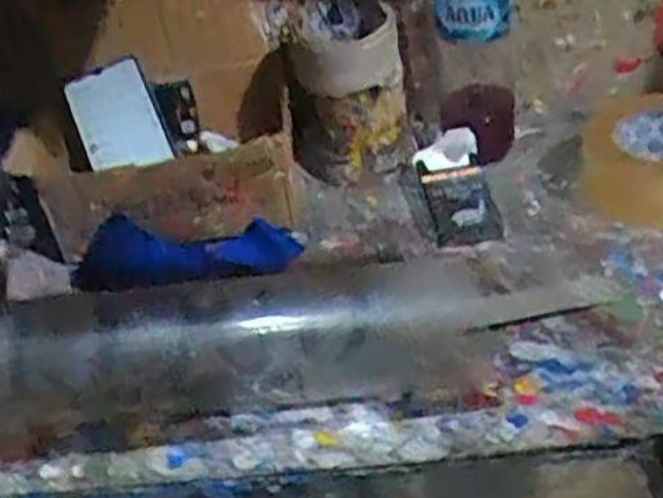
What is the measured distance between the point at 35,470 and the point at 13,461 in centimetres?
1.9

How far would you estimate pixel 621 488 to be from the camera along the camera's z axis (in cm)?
50.6

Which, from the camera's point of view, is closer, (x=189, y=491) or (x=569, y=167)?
(x=189, y=491)

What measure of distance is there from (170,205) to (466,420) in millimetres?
284

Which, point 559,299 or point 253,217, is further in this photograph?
point 253,217

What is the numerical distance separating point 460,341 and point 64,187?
0.31 meters

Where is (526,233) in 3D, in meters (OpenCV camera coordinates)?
(0.154, -0.013, 0.682)

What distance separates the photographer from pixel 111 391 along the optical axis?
1.768 ft

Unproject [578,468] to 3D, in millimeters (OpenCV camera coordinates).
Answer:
(150, 133, 523)

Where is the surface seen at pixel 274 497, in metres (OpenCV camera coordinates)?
(-0.035, 0.153, 0.530)

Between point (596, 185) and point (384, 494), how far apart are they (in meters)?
0.29

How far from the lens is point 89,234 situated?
0.69m

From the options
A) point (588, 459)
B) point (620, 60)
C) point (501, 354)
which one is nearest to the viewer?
point (588, 459)

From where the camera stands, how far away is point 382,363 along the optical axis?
0.56 meters

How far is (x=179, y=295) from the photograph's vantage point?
22.60 inches

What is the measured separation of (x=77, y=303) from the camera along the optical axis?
22.81 inches

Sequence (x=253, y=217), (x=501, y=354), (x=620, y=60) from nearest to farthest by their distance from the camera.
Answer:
1. (x=501, y=354)
2. (x=253, y=217)
3. (x=620, y=60)

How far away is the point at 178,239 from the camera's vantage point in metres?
0.69

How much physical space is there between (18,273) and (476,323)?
1.224ft

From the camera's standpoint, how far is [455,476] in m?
0.53

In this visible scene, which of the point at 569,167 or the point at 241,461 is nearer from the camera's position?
the point at 241,461

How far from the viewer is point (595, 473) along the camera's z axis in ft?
1.70

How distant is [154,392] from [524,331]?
254mm
